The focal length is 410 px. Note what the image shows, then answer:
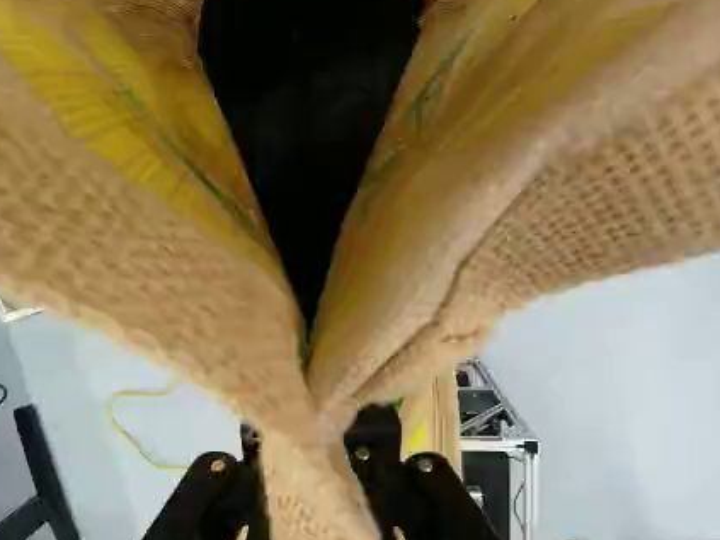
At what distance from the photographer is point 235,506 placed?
0.114 meters

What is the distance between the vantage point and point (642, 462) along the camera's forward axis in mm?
1338

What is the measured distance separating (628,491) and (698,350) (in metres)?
0.496

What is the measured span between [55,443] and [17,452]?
7.74 inches

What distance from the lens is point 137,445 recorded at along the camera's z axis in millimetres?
1419

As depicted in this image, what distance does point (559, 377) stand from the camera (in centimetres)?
131.8

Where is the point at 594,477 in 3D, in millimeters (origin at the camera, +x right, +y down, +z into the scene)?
(750, 671, 1348)

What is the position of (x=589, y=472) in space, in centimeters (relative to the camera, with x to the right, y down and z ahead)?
(73.2, 65.3, 134.6)

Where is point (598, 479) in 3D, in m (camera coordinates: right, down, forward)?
(0.761, 0.676, 1.349)

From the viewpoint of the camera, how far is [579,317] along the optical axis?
1296 mm

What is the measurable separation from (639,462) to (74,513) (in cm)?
207.4

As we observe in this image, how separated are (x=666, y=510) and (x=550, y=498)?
36.5cm

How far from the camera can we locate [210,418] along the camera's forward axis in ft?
4.531

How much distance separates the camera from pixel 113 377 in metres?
1.400

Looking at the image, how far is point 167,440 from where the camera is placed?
4.615 ft

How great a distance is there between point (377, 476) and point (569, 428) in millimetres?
1449

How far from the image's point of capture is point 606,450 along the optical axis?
1.337 m

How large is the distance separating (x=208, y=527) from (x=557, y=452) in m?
1.497
